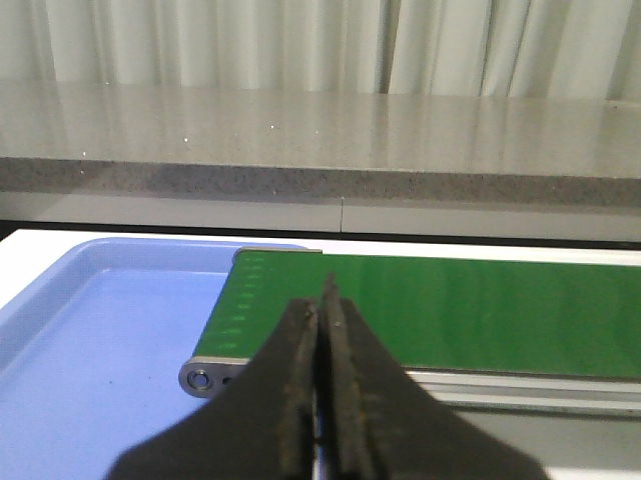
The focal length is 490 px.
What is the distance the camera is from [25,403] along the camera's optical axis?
0.356 meters

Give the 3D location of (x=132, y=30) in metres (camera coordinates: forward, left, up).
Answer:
(1.118, 0.426, 0.424)

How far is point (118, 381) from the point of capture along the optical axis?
14.91 inches

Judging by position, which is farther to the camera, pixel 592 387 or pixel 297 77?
pixel 297 77

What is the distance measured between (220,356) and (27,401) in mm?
164

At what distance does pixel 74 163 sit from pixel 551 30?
1.037m

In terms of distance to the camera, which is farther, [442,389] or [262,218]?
[262,218]

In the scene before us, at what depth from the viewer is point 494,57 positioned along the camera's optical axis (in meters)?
1.132

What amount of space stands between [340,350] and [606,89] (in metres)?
1.267

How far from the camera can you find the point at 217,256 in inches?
21.11

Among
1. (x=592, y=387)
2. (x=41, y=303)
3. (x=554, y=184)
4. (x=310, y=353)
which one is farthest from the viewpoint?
(x=554, y=184)

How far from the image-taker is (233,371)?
1.000 ft

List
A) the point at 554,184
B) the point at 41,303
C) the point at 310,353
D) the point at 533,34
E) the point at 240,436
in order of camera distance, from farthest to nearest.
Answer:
the point at 533,34 > the point at 554,184 > the point at 41,303 > the point at 310,353 > the point at 240,436

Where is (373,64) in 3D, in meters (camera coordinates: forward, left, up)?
(1.146, -0.120, 0.357)

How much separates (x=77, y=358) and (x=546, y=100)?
1.072 metres

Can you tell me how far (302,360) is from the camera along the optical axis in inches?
3.51

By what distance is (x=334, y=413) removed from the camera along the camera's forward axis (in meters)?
0.084

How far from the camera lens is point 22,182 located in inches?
24.26

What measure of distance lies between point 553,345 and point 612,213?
36.5 centimetres

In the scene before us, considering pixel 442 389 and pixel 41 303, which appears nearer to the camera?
pixel 442 389

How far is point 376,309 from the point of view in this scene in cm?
36.6

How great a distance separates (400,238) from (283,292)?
29.5cm

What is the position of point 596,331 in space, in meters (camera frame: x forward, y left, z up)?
(0.345, -0.192, -0.079)
